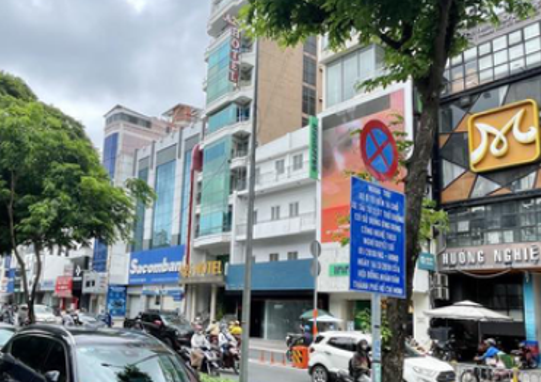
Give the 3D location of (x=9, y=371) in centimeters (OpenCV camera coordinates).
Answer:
(-317, 217, 537)

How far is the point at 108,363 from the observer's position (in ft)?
15.4

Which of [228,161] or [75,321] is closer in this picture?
[75,321]

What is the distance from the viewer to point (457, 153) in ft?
82.7

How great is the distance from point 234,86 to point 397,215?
107 feet

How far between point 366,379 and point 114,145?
4424 cm

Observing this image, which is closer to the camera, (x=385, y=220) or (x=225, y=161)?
(x=385, y=220)

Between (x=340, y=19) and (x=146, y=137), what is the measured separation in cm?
4674

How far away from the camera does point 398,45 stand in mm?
7672

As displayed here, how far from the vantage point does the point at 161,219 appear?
42018 millimetres

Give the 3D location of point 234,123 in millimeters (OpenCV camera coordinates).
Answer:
(-2874, -4662, 36288)

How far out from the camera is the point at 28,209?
1609 cm

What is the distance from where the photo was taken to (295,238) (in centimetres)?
3073

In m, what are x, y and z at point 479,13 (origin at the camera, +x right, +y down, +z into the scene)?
(3.06, -2.58, 8.25)

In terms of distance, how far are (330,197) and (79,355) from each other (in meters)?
24.8

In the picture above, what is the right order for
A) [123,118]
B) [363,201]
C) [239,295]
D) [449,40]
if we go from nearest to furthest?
[363,201] → [449,40] → [239,295] → [123,118]

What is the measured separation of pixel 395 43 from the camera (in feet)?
25.3

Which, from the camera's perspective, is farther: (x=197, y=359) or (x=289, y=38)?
(x=197, y=359)

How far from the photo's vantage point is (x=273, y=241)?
31.8 metres

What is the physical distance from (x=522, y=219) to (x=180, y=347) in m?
15.6

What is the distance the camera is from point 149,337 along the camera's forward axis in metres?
5.79

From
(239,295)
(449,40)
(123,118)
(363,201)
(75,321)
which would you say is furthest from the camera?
(123,118)

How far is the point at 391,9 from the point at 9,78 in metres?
19.5
